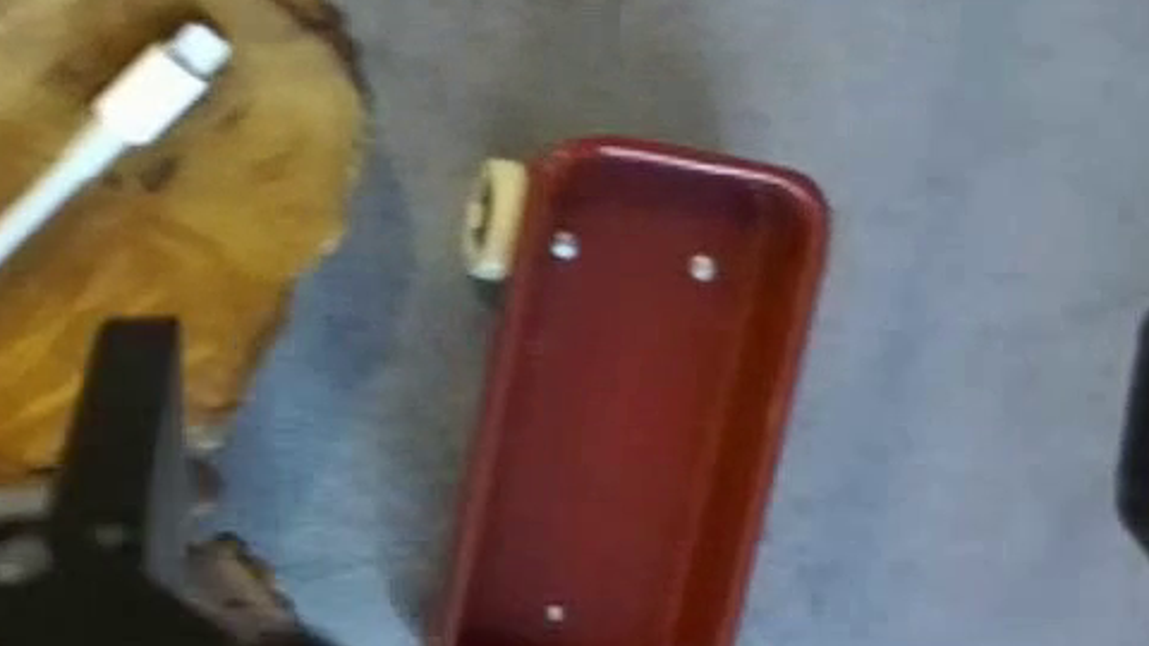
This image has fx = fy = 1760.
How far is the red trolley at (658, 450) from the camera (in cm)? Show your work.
Physical span ≈ 5.6 cm
Endpoints: (476, 420), (774, 469)
Span in the image = √((774 - 476)² + (469 - 420)²) = 302 px
Depth = focal length · physical span / span in the image = 1760 · 5.6 / 302 = 32.6 cm
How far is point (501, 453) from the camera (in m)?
0.322
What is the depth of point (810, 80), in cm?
31.5
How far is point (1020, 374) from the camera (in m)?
0.337
